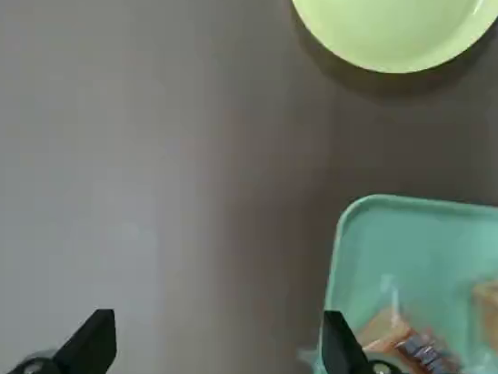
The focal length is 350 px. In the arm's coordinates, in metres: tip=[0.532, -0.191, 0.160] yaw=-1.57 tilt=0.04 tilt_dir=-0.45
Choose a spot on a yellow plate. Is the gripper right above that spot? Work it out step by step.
Yellow plate: at (403, 20)
Spot straight below the gripper: (230, 242)
Gap right in the image ≈ 0.147 m
Gap up in the image ≈ 0.191 m
Image right, in the arm's axes = (cos(yaw), sin(yaw)) = (cos(-1.57), sin(-1.57)) = (0.001, -1.000)
Image up, in the arm's axes = (-sin(yaw), cos(yaw)) = (1.000, 0.001)
Move = gap right * image right + gap up * image up = 0.147 * (0.001, -1.000) + 0.191 * (1.000, 0.001) = (0.191, -0.147) m
Target = tip + move = (0.532, -0.191) + (0.191, -0.147) = (0.723, -0.338) m
Length of the move = sqrt(0.191^2 + (-0.147)^2) = 0.241 m
Lined up (within 0.02 m)? 0.241 >= 0.02, so no
